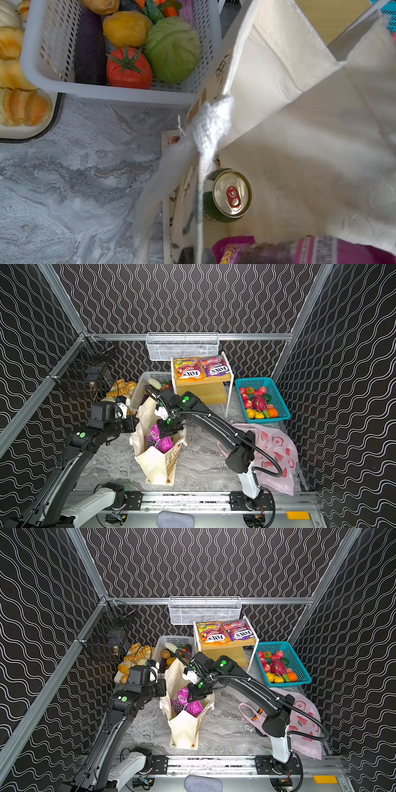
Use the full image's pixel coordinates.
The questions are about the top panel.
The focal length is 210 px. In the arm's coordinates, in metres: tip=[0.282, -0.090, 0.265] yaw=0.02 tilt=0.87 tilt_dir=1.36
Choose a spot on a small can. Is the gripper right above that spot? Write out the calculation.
Small can: at (231, 195)
Where the gripper would land: (152, 240)
Gap right in the image ≈ 0.084 m
Gap up in the image ≈ 0.051 m
Image right, in the arm's axes = (cos(yaw), sin(yaw)) = (cos(0.02), sin(0.02)) = (1.000, 0.020)
Image up, in the arm's axes = (-sin(yaw), cos(yaw)) = (-0.020, 1.000)
Move = gap right × image right + gap up × image up = 0.084 × (1.000, 0.020) + 0.051 × (-0.020, 1.000) = (0.083, 0.053) m
New position = tip + move = (0.282, -0.090) + (0.083, 0.053) = (0.365, -0.037) m
Length of the move = √(0.083² + 0.053²) = 0.098 m
Lined up (within 0.02 m)? 0.098 ≥ 0.02, so no
